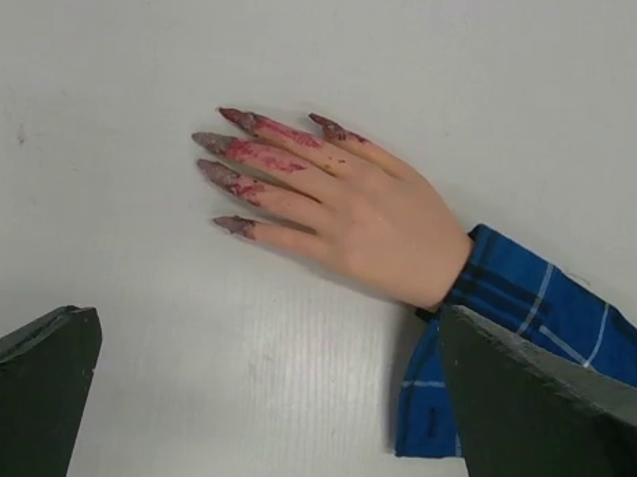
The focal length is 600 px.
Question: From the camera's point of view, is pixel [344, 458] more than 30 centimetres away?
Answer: Yep

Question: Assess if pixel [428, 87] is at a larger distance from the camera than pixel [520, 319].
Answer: Yep

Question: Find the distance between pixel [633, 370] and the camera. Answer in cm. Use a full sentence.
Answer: Pixel [633, 370] sits 36.0 centimetres from the camera.

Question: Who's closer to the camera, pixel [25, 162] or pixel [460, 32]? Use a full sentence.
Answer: Checking pixel [25, 162] against pixel [460, 32], the one with less depth is pixel [25, 162].

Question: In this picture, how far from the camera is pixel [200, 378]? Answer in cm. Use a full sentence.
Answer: Measured from the camera, pixel [200, 378] is 34.3 centimetres away.

